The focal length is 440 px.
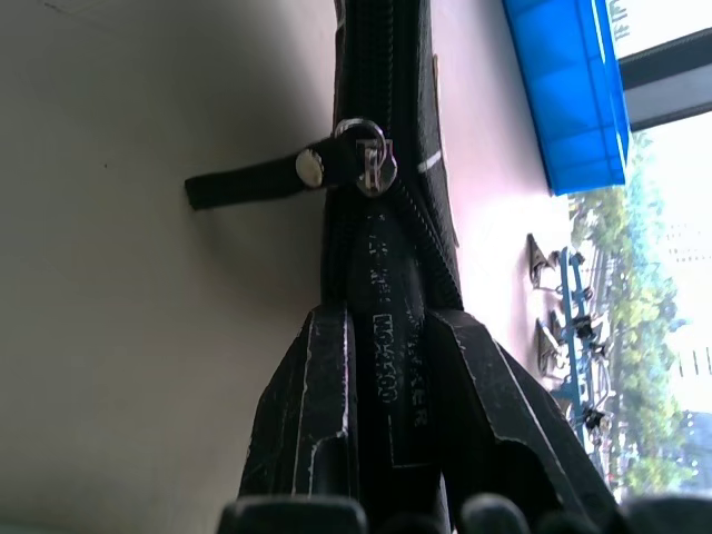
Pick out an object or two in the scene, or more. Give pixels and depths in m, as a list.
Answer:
- zip pull strap (250, 181): 0.109 m
- metal slider (369, 156): 0.094 m

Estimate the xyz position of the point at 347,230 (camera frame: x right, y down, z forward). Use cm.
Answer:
(-0.1, -0.8, 9.7)

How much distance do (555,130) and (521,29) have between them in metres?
0.123

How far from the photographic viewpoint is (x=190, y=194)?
0.113 m

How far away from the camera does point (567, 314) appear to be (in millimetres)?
414

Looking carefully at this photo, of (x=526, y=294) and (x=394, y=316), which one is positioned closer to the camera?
(x=394, y=316)

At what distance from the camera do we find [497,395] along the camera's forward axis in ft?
0.202

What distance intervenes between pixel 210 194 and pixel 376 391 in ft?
0.218

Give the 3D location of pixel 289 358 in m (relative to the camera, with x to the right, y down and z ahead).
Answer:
(-0.010, 0.015, 0.073)

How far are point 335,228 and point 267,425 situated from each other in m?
0.049

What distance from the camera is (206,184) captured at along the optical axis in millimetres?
111

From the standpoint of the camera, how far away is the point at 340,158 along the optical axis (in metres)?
0.092

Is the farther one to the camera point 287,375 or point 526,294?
point 526,294

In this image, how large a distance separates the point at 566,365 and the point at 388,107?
38.2cm

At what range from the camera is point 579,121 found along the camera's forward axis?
1.666 feet

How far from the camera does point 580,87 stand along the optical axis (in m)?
0.490

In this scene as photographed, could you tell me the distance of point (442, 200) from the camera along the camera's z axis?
103 mm

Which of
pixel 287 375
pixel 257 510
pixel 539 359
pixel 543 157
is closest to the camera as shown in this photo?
pixel 257 510
